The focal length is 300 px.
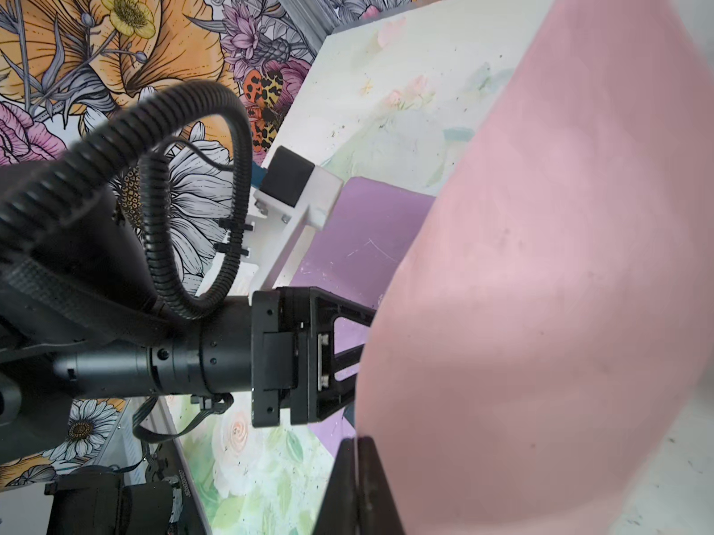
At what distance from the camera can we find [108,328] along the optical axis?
131mm

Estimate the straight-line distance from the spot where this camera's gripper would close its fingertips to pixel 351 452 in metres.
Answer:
0.011

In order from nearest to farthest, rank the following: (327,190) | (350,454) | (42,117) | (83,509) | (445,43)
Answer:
1. (350,454)
2. (327,190)
3. (83,509)
4. (445,43)
5. (42,117)

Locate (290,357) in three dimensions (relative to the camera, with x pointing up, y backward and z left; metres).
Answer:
(-0.043, -0.147, 0.033)

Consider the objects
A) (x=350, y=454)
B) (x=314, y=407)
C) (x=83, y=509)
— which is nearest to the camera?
(x=350, y=454)

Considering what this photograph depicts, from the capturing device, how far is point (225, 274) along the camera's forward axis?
0.179 m

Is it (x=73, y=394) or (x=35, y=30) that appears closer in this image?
(x=73, y=394)

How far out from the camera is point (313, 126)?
525 millimetres

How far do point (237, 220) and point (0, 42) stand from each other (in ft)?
1.667

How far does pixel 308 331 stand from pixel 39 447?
146mm

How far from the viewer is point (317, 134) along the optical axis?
0.507m

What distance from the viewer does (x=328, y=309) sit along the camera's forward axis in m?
0.162

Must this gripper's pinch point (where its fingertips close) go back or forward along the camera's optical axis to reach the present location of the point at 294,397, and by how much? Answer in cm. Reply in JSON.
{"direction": "forward", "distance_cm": 6.0}

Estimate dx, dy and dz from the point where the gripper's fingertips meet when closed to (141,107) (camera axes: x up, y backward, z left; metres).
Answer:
(0.094, 0.011, 0.055)

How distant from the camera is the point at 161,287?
0.417 ft

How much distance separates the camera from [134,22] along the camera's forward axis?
0.476 m

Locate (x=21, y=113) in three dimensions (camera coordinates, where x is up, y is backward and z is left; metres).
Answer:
(0.199, -0.426, 0.463)

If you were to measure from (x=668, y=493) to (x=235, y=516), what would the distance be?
388mm

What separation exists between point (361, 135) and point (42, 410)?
0.409 metres

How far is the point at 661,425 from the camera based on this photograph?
6.49 inches

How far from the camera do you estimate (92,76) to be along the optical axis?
1.514 feet

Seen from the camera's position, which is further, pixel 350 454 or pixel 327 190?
pixel 327 190

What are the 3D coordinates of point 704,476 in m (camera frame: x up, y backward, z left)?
(-0.102, -0.151, -0.182)

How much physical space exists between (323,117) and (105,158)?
0.488 m

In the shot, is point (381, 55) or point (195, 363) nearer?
point (195, 363)

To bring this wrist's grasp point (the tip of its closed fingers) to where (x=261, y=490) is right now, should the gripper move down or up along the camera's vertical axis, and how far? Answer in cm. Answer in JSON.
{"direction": "down", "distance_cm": 17.8}

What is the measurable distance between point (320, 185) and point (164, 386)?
138 millimetres
